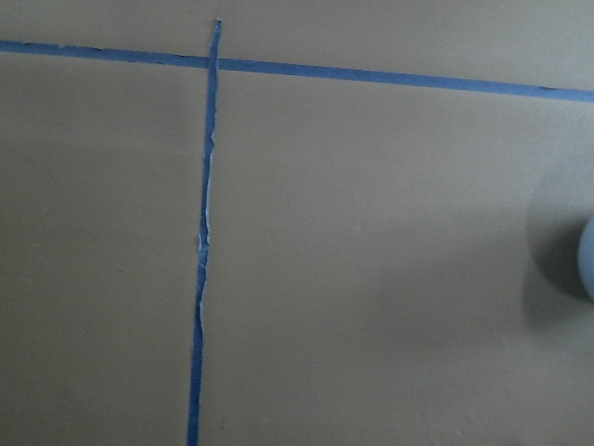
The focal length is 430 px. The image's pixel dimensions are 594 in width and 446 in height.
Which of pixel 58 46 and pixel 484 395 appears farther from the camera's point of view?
pixel 484 395

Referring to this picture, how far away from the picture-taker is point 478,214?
39.7 cm

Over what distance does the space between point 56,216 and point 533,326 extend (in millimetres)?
448

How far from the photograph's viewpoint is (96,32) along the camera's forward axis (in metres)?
0.379

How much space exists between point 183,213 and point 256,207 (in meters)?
0.066

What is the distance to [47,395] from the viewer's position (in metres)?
0.392

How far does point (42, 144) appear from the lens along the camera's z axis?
38.2 centimetres

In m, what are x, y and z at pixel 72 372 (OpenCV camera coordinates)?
(-0.204, 0.133, 0.392)

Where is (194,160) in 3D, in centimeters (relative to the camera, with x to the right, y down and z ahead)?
(-9.2, -5.8, 38.6)

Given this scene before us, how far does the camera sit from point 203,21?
38.1 cm

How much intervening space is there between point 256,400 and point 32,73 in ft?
1.163

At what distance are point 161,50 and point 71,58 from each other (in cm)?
8.0

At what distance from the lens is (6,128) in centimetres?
38.0

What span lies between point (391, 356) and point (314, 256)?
117 millimetres

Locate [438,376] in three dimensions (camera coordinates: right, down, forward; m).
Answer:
(0.131, 0.141, 0.402)

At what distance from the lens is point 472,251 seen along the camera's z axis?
15.67 inches

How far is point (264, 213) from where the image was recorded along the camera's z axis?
0.391 metres

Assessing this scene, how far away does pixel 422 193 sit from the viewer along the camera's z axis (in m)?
0.394

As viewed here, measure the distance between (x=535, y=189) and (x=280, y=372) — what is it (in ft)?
0.949
